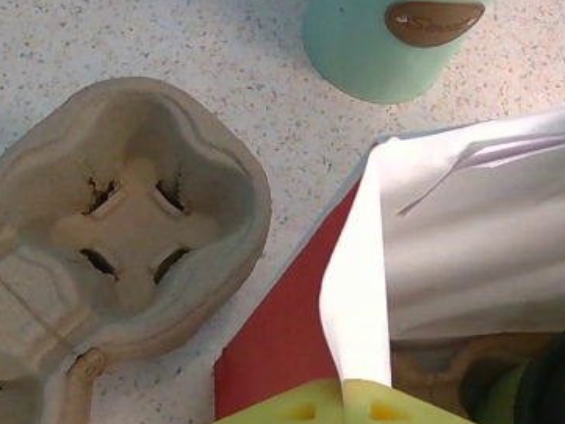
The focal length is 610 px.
What is the true 3D distance from pixel (x=431, y=288) to pixel (x=85, y=221)?
A. 16.3cm B. 9.6cm C. 5.7cm D. 3.3cm
A
Report the point-to-point distance between pixel (x=349, y=329) and pixel (x=426, y=32).
A. 28.2cm B. 41.4cm
A
From the camera, how far is pixel (x=85, y=221)?
A. 55.8cm B. 106.6cm C. 29.2cm
C
Which is the more faraway one, pixel (x=531, y=302) or pixel (x=426, y=32)?
A. pixel (x=531, y=302) B. pixel (x=426, y=32)
B
